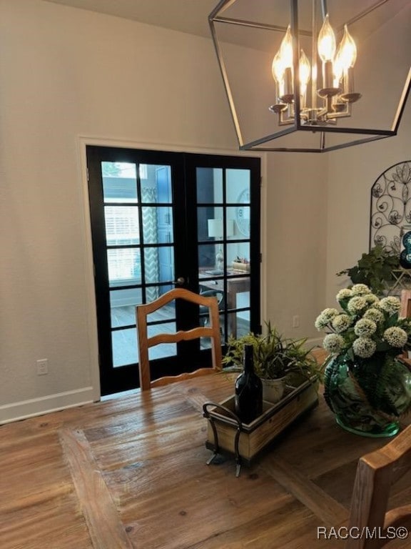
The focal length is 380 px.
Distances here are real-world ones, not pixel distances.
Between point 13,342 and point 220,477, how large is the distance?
221 centimetres

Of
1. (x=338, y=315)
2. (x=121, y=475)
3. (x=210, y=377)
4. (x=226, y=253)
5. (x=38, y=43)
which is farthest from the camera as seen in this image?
(x=226, y=253)

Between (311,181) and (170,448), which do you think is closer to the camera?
(170,448)

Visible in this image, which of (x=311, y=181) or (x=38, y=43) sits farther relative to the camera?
(x=311, y=181)

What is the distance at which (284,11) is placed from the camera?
2.81 m

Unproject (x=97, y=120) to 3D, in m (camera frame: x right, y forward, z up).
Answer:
(-0.80, 2.81, 1.15)

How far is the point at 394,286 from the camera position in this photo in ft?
10.2

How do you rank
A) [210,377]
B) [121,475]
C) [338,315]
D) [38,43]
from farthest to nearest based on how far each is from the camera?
[38,43], [210,377], [338,315], [121,475]

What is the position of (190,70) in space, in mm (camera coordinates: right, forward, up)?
(-120, 3104, 1675)

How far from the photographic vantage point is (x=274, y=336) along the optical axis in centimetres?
125

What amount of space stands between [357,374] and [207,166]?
8.24 feet

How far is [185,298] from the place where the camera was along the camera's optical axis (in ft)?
6.02

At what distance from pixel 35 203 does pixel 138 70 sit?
4.23ft

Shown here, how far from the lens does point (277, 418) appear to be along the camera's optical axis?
1152mm

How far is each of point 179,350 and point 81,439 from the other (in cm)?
217

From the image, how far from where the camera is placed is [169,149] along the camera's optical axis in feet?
10.1

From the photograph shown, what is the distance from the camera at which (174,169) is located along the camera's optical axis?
3148 mm

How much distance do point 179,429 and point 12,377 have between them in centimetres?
199

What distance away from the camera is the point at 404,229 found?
10.3 feet

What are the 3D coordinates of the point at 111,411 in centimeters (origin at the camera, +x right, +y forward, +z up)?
(-34, 138, -50)

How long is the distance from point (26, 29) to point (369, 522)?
3166 millimetres

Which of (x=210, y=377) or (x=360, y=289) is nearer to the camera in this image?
(x=360, y=289)

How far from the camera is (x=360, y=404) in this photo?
1.17 m
